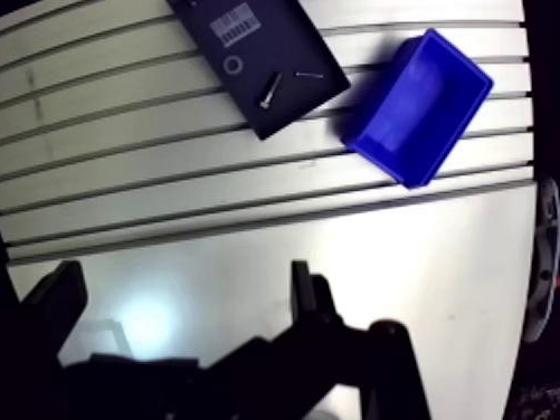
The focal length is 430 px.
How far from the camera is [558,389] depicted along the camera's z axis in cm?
189.7

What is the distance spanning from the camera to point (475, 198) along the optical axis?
1.801 ft

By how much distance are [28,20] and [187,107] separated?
262 mm

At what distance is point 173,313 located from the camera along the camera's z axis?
1.898ft

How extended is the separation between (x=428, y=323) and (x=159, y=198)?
43.0cm

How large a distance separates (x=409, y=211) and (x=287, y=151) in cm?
18.0

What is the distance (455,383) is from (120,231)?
59.3cm

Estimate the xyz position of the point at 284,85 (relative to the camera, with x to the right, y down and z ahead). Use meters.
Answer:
(0.006, -0.149, 0.497)

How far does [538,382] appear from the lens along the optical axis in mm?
1950

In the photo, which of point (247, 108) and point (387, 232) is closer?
point (247, 108)

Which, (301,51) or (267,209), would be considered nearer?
(301,51)

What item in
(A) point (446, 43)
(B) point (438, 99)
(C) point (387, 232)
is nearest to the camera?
(A) point (446, 43)

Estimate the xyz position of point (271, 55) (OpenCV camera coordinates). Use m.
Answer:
(-0.010, -0.184, 0.486)

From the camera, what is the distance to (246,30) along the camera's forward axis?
0.475 m

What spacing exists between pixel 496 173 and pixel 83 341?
663 millimetres

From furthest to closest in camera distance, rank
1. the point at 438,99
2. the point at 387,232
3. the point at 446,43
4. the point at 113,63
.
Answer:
the point at 387,232 → the point at 438,99 → the point at 113,63 → the point at 446,43

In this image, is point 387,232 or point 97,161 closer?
point 97,161

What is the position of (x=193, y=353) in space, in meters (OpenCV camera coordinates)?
(-0.126, 0.213, 0.601)

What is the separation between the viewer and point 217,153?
52.6 cm

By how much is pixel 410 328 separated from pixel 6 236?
2.048 ft

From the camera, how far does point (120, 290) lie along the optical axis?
564mm

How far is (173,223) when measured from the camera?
554 mm

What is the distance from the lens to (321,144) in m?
0.529
